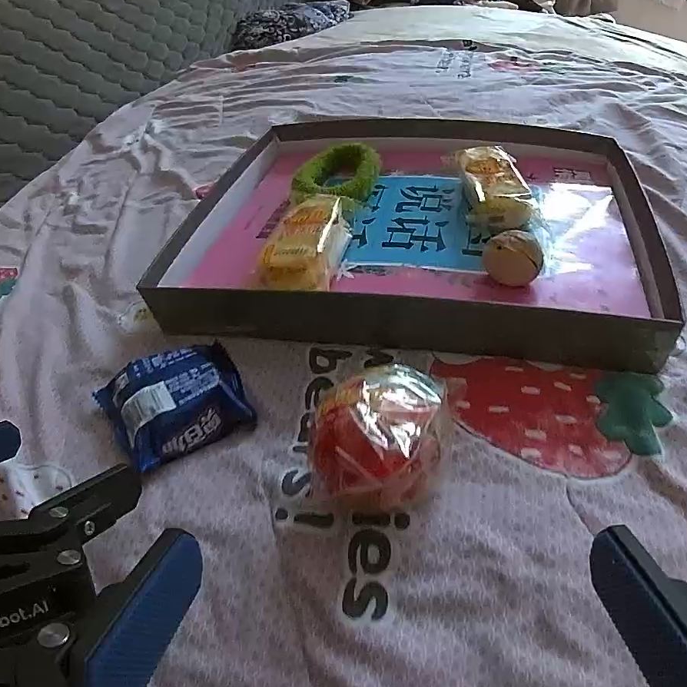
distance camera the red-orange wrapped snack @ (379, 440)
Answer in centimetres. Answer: 14.9 centimetres
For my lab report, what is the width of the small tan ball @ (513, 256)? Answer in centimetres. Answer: 3.4 centimetres
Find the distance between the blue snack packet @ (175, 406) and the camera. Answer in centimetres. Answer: 20.3 centimetres
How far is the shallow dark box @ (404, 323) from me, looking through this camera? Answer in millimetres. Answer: 233 millimetres
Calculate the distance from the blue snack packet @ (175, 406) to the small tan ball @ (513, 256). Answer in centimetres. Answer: 18.9 centimetres
